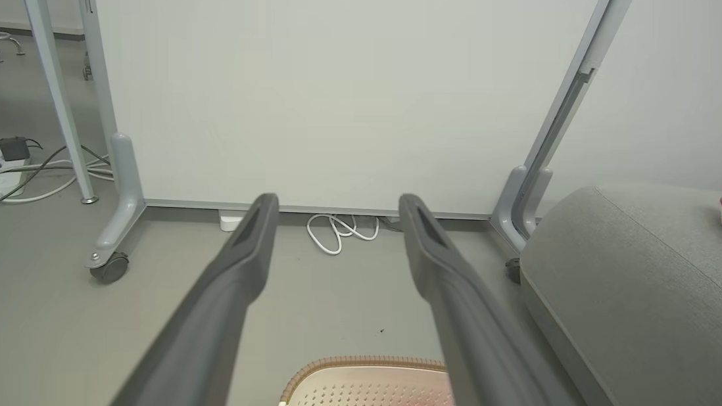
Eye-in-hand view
Q: distance between the point at (16, 162) and the seat at (639, 296), in centimeters? Number only.
146.2
Which object lies further away from the lens, the seat at (639, 296) or the point at (121, 66)?
point at (121, 66)
From this vantage point, how far off is the point at (100, 257), in centimeters? Number only.
59.5
How far does the point at (254, 189) lie from the point of view of this shot, in centimeters? Number only.
75.9
please estimate depth for the point at (677, 80)
Give it in centimeters. Number only.
74.6
Could you figure out which of the point at (158, 90) and the point at (495, 218) is farther away?
point at (495, 218)
